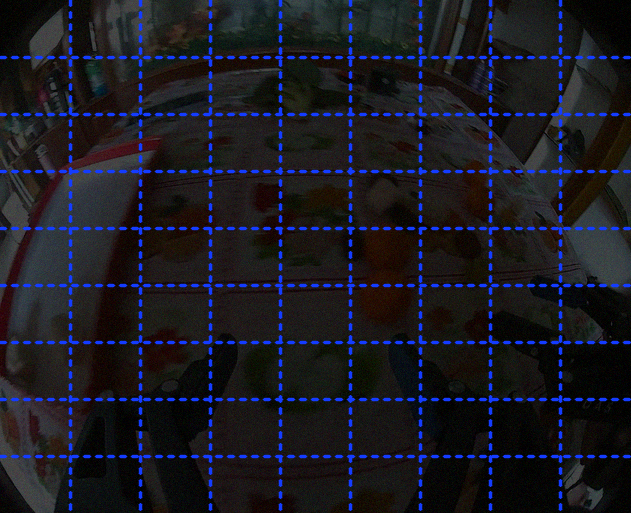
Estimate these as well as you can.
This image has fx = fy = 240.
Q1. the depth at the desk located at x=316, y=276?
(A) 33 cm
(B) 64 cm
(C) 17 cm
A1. (C) 17 cm

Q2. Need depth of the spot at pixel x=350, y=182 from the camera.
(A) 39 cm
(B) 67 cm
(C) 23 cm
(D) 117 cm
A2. (C) 23 cm

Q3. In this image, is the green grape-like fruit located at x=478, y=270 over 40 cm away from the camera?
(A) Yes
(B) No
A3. (B) No

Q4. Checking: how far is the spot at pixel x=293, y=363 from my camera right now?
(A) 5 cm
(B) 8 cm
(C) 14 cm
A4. (C) 14 cm

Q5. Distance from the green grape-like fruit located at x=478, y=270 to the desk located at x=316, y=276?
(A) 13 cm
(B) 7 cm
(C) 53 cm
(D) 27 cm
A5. (A) 13 cm

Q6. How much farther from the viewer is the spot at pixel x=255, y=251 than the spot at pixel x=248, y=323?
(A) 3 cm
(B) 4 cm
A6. (A) 3 cm

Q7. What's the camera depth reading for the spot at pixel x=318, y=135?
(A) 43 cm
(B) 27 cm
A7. (B) 27 cm

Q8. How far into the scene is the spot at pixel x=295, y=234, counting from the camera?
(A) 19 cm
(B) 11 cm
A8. (A) 19 cm

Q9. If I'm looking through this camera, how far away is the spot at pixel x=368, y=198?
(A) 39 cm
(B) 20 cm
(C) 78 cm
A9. (B) 20 cm

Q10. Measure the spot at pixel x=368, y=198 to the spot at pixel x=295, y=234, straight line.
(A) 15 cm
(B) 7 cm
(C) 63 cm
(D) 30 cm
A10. (B) 7 cm

